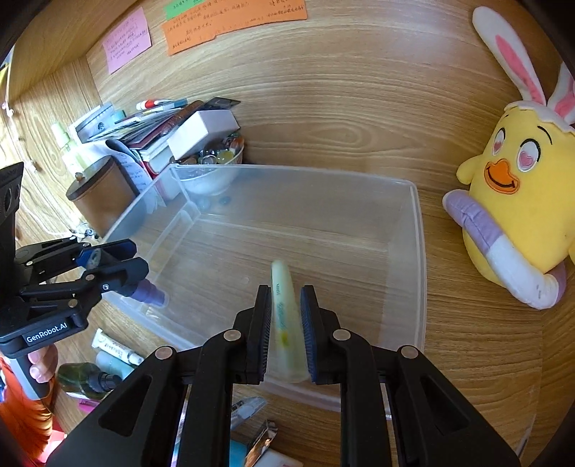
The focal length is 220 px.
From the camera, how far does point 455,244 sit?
18.9 centimetres

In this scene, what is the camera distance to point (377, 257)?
197mm

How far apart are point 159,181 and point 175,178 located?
2.6 cm

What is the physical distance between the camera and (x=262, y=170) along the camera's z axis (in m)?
0.192

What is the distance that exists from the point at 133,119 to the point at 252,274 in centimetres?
24.9

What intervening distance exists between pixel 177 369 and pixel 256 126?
11.58 inches

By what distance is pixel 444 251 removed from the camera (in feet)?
0.614

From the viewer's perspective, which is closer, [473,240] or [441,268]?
[473,240]

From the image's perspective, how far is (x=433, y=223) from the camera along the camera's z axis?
8.36 inches

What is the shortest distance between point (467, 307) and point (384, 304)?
0.087 metres

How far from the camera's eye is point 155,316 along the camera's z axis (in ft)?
0.618

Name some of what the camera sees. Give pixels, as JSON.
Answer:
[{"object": "clear plastic bin", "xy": [418, 251]}, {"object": "pale yellow-green tube", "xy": [282, 308]}, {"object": "yellow plush chick", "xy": [520, 187]}]

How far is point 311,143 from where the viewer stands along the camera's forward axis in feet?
0.888

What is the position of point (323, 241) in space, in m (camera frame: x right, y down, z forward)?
(0.040, 0.003, 0.220)

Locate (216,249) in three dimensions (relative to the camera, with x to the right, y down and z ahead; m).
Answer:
(-0.073, 0.012, 0.235)

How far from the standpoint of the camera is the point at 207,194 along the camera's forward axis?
25.0cm

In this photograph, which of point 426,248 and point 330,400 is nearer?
point 330,400
